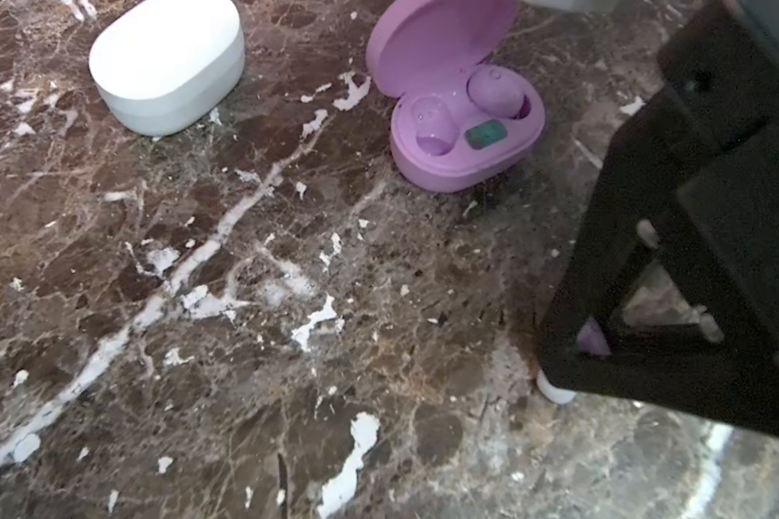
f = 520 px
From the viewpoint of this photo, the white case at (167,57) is 19 cm away.
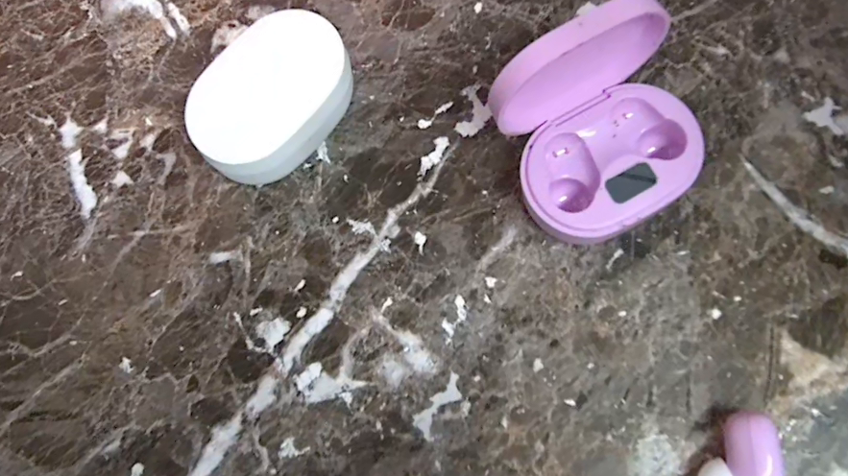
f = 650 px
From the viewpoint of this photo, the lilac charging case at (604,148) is 21 cm away.
